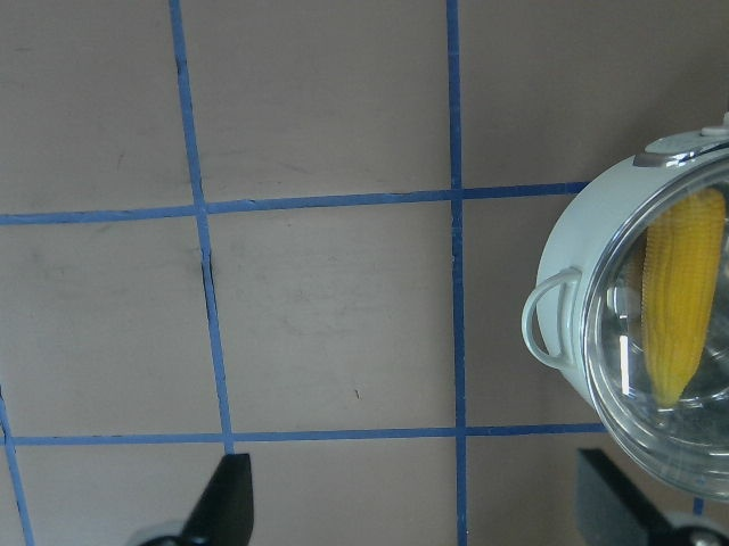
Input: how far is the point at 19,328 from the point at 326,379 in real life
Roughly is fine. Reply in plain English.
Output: They're about 32 cm apart.
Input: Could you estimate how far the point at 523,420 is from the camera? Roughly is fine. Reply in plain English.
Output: 53 cm from the camera.
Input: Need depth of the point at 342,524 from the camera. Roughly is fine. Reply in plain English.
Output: 56 cm or so.
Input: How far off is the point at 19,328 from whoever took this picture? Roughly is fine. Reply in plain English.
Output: Roughly 54 cm.
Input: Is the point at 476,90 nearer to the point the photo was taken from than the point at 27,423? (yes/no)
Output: Yes
